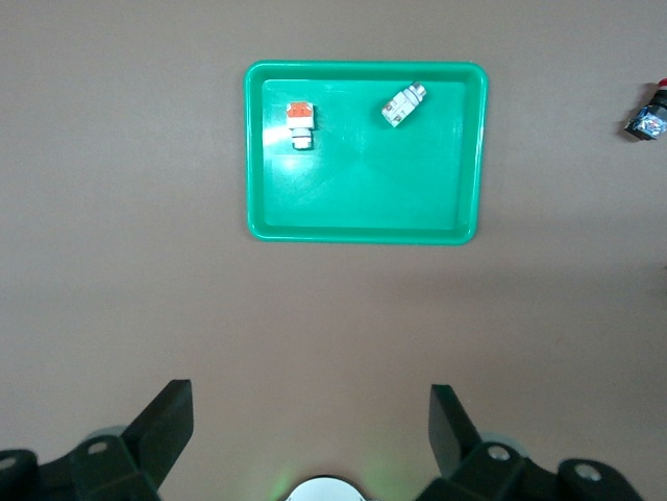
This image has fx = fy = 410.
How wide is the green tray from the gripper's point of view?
33.9 cm
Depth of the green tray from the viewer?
60.4 cm
